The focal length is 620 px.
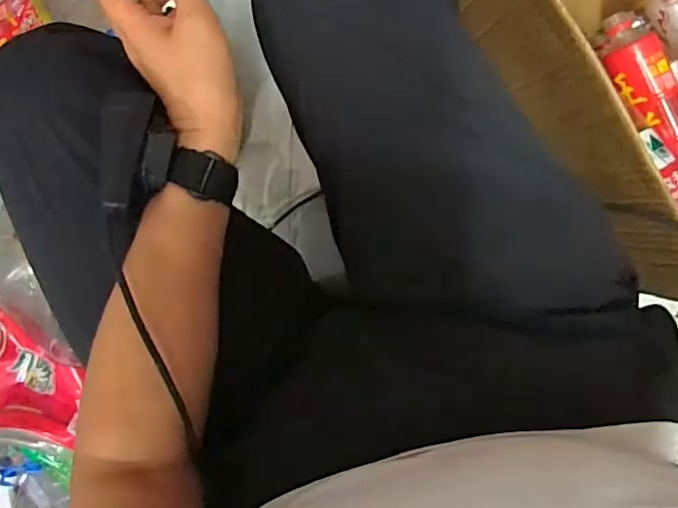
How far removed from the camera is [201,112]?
343 millimetres

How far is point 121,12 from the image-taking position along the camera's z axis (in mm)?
343

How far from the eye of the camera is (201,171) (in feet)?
1.150

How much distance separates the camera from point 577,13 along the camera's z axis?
0.732 metres

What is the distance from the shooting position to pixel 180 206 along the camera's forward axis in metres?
0.346

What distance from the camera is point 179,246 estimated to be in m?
0.345

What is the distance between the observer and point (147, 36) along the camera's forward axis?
34.0cm

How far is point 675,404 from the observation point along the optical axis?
13.85 inches

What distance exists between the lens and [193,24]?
337 millimetres
